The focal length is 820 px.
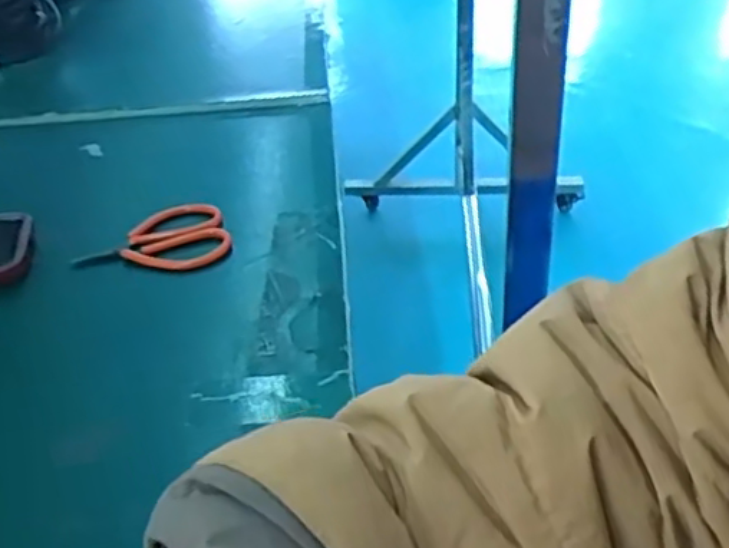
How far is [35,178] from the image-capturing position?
0.740 metres

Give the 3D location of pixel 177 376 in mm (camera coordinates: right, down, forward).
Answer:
(-118, 65, 513)

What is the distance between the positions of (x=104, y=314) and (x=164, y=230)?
102 mm

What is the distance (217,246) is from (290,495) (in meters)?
0.397

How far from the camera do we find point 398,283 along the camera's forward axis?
1.995 m

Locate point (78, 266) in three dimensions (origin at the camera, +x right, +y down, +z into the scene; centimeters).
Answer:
(-21.7, -0.6, 61.8)

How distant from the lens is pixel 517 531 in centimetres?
26.9

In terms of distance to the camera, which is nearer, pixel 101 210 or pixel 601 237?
pixel 101 210

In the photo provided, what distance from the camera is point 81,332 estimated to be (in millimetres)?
549

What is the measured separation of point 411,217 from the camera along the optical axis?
1993 millimetres

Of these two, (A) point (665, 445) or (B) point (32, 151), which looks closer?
(A) point (665, 445)

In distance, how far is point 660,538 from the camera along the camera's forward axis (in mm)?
283

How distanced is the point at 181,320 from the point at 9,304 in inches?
4.98

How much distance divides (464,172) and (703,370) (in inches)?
66.78

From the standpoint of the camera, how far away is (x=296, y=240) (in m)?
0.628

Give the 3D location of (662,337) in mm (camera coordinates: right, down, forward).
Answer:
(105, 22, 286)

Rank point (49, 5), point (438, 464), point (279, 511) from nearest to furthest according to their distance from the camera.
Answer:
point (279, 511) < point (438, 464) < point (49, 5)

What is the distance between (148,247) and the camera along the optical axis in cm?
62.4

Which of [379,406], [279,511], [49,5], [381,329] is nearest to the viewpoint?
[279,511]

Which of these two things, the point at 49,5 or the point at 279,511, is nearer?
the point at 279,511

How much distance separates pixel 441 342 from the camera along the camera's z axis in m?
1.997

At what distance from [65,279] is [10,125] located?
29.6 centimetres

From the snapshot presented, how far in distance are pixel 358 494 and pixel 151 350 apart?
0.313m
